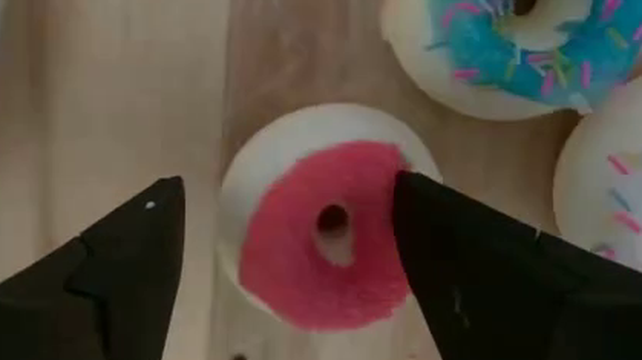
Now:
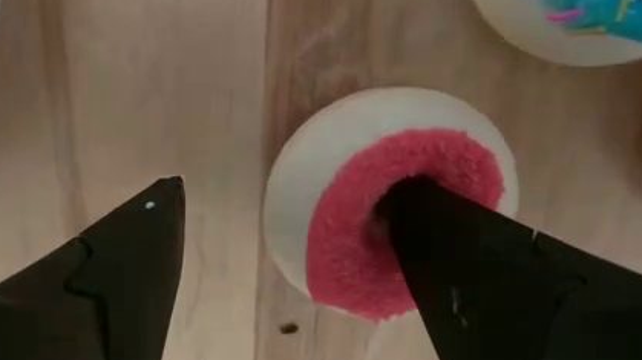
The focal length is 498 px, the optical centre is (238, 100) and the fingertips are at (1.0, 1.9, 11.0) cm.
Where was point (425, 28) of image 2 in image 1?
[362, 81]
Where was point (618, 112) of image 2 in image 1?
[527, 164]
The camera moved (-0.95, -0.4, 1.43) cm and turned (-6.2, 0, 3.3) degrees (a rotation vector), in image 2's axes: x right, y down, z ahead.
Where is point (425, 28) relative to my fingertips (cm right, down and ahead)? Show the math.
Same point in image 1: (362, 81)
Lens distortion: small
Corrected for the turn = (362, 81) rotated by (6.2, 0, -3.3) degrees = (360, 19)
Parallax in x = 360 − 425 = -65 px
Pixels from centre = 360 − 238 = 122 px
Depth = (focal length × move right − pixels from centre × move ahead) ÷ parallax = (498 × (-0.95) − 122 × 1.43) ÷ (-65) = (-473.1 − 174.46) ÷ (-65) = -647.56 ÷ (-65) = 10.0 cm
Right of the camera = (x − centre x) × depth ÷ focal length = (425 − 238) × 10.0 ÷ 498 = 3.8 cm
Down from the camera = (y − centre y) × depth ÷ focal length = (28 − 100) × 10.0 ÷ 498 = -1.4 cm
From the fingertips = (right, down, depth) − fingertips = (3.8, -1.4, 10.0) − (1.0, 1.9, 11.0) = (2.8, -3.3, -1.0) cm
Between the fingers? no
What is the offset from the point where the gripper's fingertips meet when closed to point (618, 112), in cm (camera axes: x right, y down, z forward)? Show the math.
Same point in image 1: (527, 164)
Lens distortion: small
Corrected for the turn = (527, 164) rotated by (6.2, 0, -3.3) degrees = (527, 93)
Parallax in x = 527 − 618 = -91 px
Pixels from centre = 527 − 238 = 289 px
Depth = (focal length × move right − pixels from centre × move ahead) ÷ parallax = (498 × (-0.95) − 289 × 1.43) ÷ (-91) = (-473.1 − 413.27) ÷ (-91) = -886.37 ÷ (-91) = 9.7 cm
Right of the camera = (x − centre x) × depth ÷ focal length = (618 − 238) × 9.7 ÷ 498 = 7.4 cm
Down from the camera = (y − centre y) × depth ÷ focal length = (112 − 100) × 9.7 ÷ 498 = 0.2 cm
From the fingertips = (right, down, depth) − fingertips = (7.4, 0.2, 9.7) − (1.0, 1.9, 11.0) = (6.4, -1.7, -1.3) cm
Between the fingers? no
